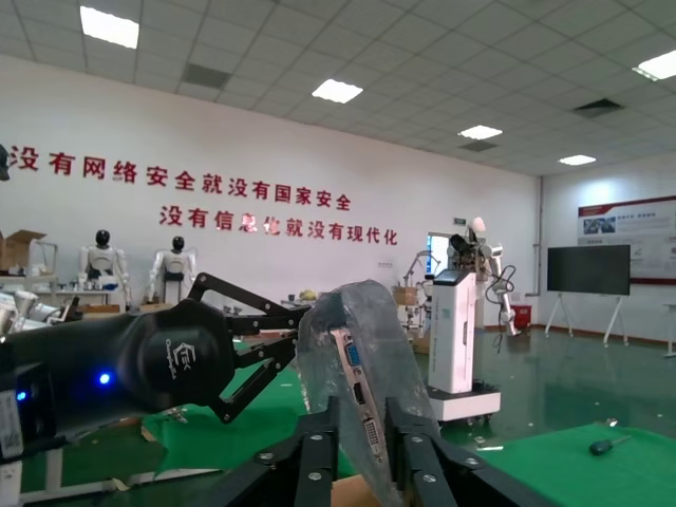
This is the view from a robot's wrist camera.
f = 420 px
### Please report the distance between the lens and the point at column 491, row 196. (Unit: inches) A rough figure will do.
310 in

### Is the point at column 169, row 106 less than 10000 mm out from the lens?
yep

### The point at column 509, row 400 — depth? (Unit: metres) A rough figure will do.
3.84 m

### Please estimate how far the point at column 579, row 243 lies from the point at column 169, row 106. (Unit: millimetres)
7246 mm

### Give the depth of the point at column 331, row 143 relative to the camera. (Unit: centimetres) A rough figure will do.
665 cm

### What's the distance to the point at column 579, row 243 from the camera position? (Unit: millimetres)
7571 mm

